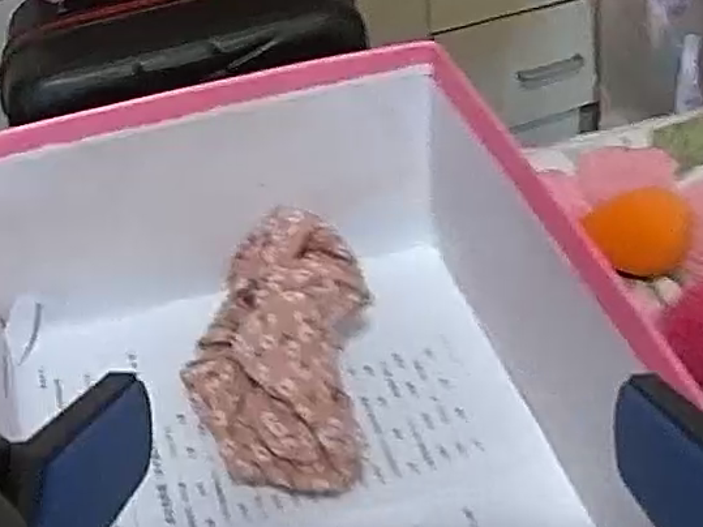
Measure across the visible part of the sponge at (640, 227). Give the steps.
True span ≈ 4.1 cm
Endpoints: (623, 193), (664, 276)
Span in pixels = √((664 - 623)² + (276 - 193)²) = 93 px
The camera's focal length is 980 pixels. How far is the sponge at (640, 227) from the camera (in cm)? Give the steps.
Depth = focal length · true span / span in pixels = 980 · 4.1 / 93 = 43.2 cm
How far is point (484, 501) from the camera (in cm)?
33.7
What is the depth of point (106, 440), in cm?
12.7
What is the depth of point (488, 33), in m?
1.261
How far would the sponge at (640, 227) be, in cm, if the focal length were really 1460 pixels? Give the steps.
Depth = focal length · true span / span in pixels = 1460 · 4.1 / 93 = 64.4 cm
